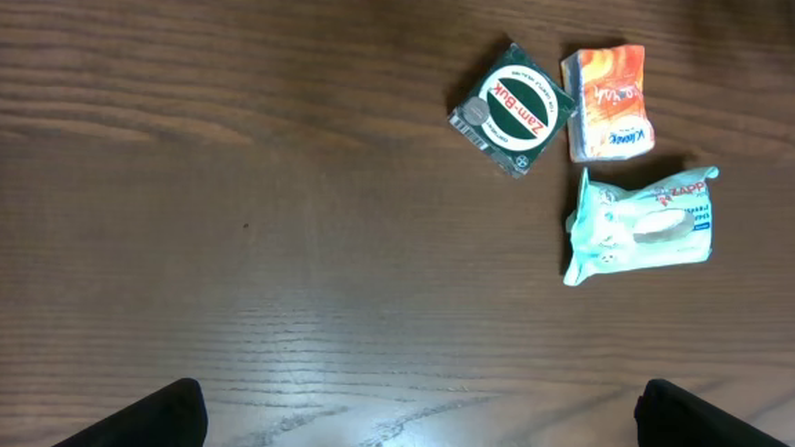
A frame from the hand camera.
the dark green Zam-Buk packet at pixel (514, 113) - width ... 0.061 m
